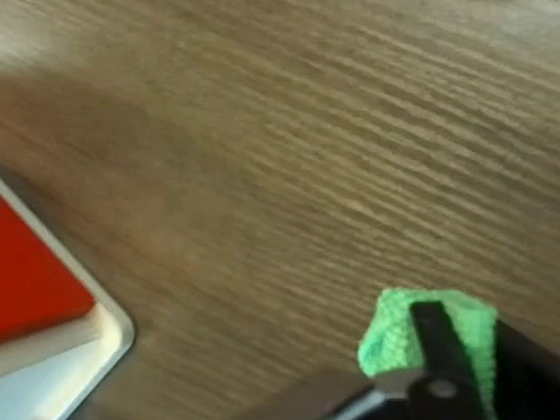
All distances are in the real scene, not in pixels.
> Measure the straight-line distance from point (484,45) to point (123,133). Answer in a sentence.
The direct distance between point (484,45) and point (123,133) works out to 4.9 inches.
> Of point (502,132) and point (123,133), which sits deeper in the scene? Answer in a sentence.
Of point (502,132) and point (123,133), the one farther from the camera is point (123,133).
> Tell me the distance between point (502,132) and point (420,64). Answer in a sentence.
The vector from point (502,132) to point (420,64) has a length of 1.3 inches.
> How far does point (421,174) lie from the point of view of this shot? Answer in a sentence.
From where the picture was taken, point (421,174) is about 9.4 inches away.
> Need depth of point (360,229) from the camera. Answer in a sentence.
The estimated depth of point (360,229) from the camera is 9.8 inches.
> From where the camera is, is point (420,64) the more distant one compared to point (50,407)? True or false?
false
